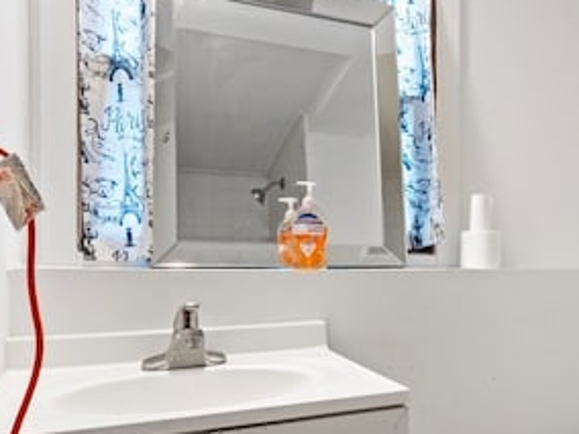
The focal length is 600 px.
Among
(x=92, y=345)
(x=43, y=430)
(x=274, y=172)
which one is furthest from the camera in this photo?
(x=274, y=172)

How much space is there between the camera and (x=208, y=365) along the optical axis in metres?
1.27

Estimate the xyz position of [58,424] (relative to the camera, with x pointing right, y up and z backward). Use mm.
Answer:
(-297, -281, -876)

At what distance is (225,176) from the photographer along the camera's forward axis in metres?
1.57

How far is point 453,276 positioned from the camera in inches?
60.3

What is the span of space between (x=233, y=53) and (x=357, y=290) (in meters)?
0.68

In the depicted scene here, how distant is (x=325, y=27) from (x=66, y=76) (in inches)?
25.1

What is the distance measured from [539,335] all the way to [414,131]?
690 mm

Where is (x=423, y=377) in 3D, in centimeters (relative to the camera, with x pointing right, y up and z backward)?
(35, -42, -149)

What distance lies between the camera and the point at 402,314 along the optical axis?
1.49 meters

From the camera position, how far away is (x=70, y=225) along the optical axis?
4.97ft

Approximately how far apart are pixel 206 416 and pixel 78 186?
81cm

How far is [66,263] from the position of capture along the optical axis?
150cm

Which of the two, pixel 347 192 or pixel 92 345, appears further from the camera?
pixel 347 192

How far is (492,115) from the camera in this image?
5.90 feet

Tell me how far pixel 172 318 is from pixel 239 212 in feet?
1.04

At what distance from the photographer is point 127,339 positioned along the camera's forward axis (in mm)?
1358

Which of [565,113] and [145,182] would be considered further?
[565,113]

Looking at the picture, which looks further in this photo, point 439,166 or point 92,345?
point 439,166

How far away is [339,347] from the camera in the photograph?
57.2 inches

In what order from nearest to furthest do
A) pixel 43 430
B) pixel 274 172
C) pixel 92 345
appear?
pixel 43 430, pixel 92 345, pixel 274 172

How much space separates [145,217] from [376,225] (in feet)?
1.89

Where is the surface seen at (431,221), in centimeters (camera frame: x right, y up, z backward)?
(41, -1, -168)
